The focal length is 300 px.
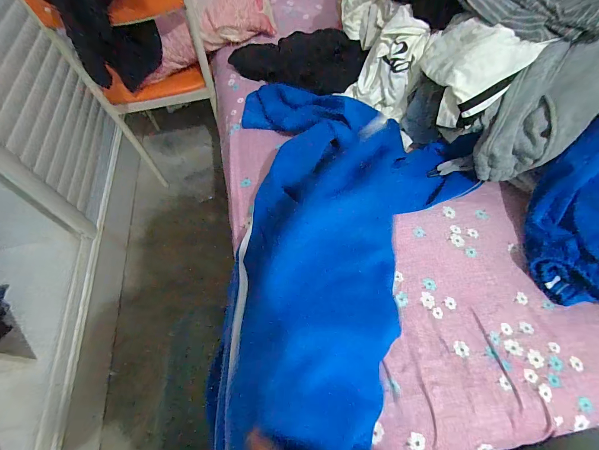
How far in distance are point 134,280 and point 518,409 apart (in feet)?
3.536

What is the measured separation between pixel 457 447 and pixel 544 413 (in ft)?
0.423

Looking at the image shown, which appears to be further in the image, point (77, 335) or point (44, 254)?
point (44, 254)

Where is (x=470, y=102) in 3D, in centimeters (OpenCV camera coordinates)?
(28.7, -20.4, 50.2)

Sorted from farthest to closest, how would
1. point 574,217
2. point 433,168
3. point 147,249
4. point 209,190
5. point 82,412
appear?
point 209,190 > point 147,249 > point 82,412 > point 433,168 > point 574,217

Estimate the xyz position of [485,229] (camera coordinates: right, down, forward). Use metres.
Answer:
(0.343, 0.008, 0.553)

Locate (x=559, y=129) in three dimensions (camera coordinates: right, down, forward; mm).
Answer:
(418, -153, 483)

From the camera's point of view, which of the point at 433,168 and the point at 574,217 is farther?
the point at 433,168

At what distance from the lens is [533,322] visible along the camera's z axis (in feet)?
1.528

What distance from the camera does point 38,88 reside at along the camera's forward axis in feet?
2.694

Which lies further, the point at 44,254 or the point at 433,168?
the point at 44,254

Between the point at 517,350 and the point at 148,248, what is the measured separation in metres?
1.090

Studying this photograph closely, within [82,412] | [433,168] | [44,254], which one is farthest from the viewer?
[44,254]

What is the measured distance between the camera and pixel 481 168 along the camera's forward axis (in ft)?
1.803

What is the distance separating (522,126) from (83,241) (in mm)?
1168

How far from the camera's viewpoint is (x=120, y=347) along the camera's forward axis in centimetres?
94.8

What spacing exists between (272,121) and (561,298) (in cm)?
62.2

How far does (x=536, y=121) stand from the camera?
0.499 metres

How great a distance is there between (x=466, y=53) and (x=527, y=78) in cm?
10.7

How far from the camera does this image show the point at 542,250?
0.496 m

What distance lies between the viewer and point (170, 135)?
1425 mm

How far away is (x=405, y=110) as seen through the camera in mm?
648

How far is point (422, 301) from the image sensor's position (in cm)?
48.8
